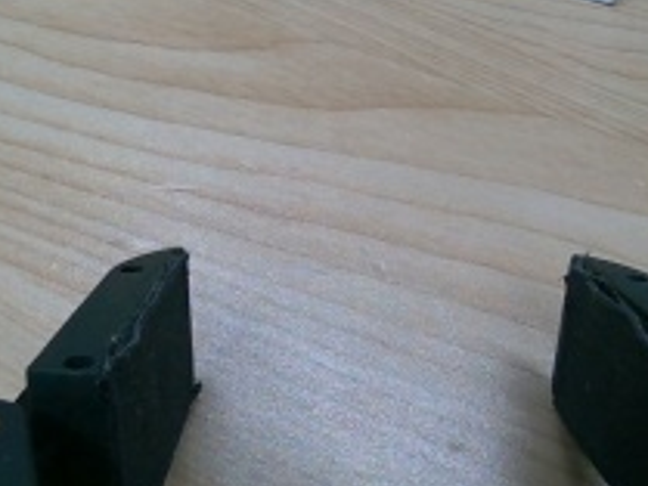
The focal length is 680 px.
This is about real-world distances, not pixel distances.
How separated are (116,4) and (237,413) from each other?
114mm

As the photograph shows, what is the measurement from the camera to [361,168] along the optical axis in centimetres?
13.5

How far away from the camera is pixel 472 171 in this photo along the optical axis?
0.136m

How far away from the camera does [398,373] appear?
0.352 ft

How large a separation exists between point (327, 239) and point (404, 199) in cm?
1.8

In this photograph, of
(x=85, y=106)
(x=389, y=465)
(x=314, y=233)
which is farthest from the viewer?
(x=85, y=106)

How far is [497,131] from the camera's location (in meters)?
0.143

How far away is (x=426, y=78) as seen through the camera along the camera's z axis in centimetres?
15.3

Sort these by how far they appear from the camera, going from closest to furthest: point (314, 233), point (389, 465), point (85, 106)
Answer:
point (389, 465)
point (314, 233)
point (85, 106)

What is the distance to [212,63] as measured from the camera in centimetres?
15.5

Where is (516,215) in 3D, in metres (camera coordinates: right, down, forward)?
(0.037, -0.005, 0.128)

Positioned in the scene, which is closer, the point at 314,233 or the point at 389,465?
the point at 389,465

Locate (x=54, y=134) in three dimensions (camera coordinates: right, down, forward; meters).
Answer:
(-0.056, -0.022, 0.140)

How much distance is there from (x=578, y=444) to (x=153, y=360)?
0.201ft

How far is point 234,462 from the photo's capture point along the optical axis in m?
0.098

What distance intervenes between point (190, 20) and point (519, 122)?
81mm

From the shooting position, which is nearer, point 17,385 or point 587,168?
point 17,385

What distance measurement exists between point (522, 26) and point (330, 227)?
79mm

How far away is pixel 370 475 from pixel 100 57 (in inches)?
4.43

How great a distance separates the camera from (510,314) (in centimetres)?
11.5

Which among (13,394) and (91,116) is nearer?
(13,394)

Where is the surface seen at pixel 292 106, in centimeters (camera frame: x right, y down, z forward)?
(-0.7, -2.9, 14.6)

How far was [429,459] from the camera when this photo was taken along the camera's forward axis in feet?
0.324
